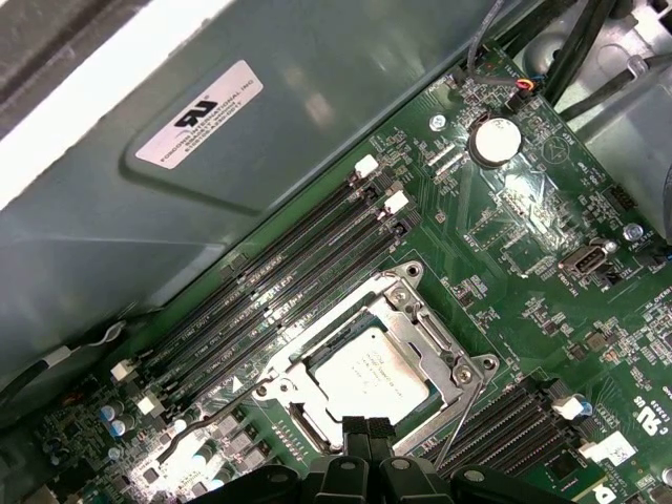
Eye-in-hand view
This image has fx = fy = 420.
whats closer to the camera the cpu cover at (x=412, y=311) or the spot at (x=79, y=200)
spot at (x=79, y=200)
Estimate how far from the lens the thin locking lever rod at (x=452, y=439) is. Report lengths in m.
0.192
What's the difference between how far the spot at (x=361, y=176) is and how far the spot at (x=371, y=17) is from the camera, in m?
0.078
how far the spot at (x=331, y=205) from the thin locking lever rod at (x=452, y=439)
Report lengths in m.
0.123
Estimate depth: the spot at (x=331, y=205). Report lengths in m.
0.196
